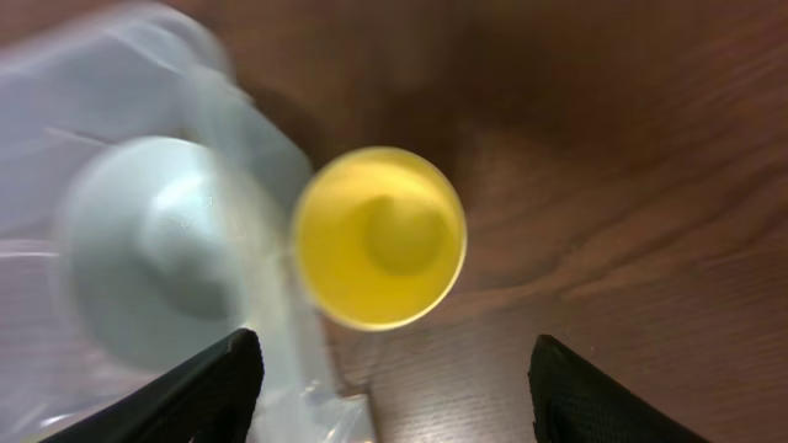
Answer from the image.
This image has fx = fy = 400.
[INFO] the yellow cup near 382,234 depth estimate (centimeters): 24.6
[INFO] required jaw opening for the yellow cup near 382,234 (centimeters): 7.3
